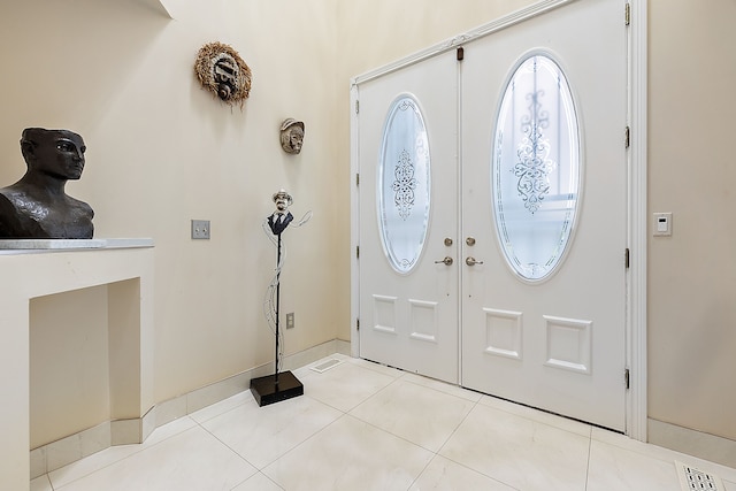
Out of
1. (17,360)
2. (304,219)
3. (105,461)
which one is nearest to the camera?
(17,360)

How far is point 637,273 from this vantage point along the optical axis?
5.51ft

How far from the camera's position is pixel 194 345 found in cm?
198

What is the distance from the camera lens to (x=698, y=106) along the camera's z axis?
5.02 ft

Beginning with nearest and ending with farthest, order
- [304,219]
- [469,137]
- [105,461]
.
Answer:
[105,461] → [469,137] → [304,219]

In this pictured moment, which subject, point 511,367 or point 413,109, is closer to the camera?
point 511,367

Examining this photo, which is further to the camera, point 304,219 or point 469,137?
point 304,219

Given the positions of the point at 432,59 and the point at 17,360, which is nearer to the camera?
the point at 17,360

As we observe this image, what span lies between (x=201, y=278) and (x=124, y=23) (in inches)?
55.9

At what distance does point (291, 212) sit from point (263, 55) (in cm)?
114

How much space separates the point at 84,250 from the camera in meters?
1.32

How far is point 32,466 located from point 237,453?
0.83 metres

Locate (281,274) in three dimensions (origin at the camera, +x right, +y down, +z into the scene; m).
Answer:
(-0.67, 0.22, 2.48)

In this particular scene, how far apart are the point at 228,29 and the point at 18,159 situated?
138cm

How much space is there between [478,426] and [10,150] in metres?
2.65

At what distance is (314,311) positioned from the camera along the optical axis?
2764 millimetres

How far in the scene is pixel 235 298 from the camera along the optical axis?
2182 mm

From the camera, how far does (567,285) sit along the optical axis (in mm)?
1877

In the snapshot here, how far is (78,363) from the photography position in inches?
61.3

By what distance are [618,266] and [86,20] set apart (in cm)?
297

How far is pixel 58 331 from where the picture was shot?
149 cm

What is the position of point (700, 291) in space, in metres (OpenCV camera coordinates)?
(1.59, 0.22, 1.54)

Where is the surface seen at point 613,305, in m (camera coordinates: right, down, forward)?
(1.33, 0.32, 1.75)
